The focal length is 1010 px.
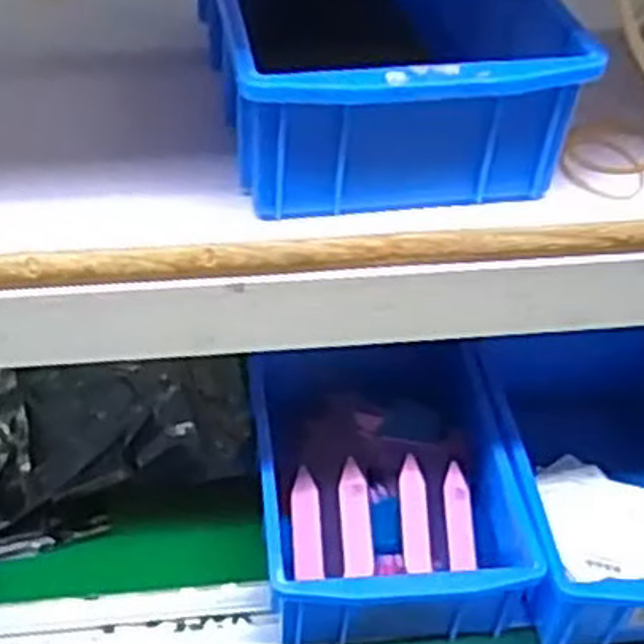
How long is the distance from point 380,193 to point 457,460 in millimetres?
210

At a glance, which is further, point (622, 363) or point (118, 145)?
point (622, 363)

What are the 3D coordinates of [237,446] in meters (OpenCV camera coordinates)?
(-0.050, 0.074, 0.590)

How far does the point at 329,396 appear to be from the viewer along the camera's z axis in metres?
0.600

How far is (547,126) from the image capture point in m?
0.388

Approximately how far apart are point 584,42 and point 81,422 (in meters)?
0.349

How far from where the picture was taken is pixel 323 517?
525mm

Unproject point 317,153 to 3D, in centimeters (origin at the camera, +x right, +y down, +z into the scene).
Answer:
(-0.2, -6.1, 37.6)

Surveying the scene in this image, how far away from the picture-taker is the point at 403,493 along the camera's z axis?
525 millimetres

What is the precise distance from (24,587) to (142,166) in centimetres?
23.2

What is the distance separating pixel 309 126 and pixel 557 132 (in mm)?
97

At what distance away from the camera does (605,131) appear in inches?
17.76

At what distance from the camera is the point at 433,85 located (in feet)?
1.172

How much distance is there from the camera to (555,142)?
396 mm

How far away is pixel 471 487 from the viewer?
0.551 m

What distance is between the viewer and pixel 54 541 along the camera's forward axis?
0.544 meters

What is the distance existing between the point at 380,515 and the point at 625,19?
0.258 metres

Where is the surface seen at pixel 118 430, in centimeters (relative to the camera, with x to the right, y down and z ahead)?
(-12.0, 6.4, 58.3)

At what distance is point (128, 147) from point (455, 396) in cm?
22.8
